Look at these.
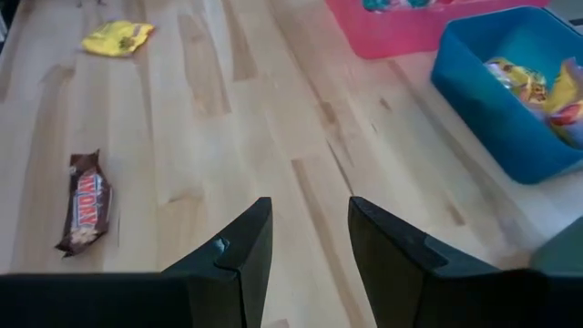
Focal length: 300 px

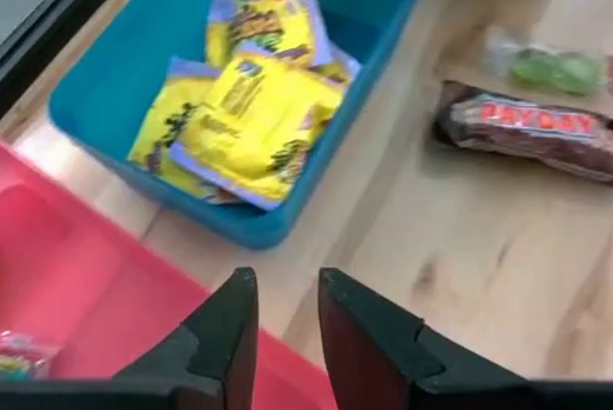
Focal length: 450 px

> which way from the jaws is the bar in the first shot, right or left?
Left
